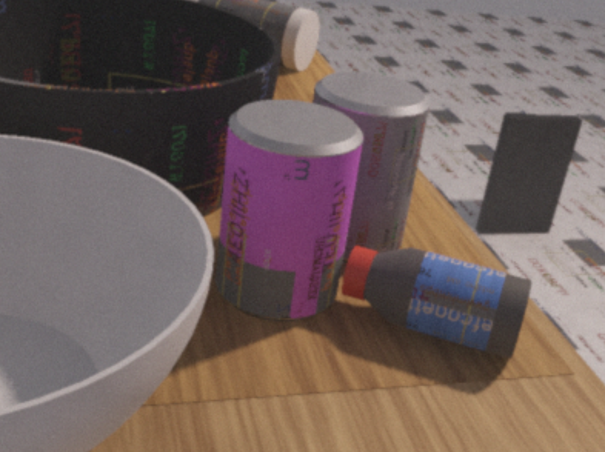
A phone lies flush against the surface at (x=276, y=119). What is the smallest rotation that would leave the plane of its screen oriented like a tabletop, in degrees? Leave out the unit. 0
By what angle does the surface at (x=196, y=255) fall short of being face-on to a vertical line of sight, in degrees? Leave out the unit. 79
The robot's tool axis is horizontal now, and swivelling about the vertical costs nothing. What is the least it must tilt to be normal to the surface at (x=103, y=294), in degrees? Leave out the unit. 40
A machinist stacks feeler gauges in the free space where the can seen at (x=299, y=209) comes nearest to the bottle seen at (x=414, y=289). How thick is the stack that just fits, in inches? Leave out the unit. 0.2
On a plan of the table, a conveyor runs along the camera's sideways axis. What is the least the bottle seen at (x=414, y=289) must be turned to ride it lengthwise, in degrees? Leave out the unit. 20
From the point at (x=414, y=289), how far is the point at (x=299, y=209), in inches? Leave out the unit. 3.1
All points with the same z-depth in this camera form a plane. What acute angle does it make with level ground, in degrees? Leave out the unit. 62
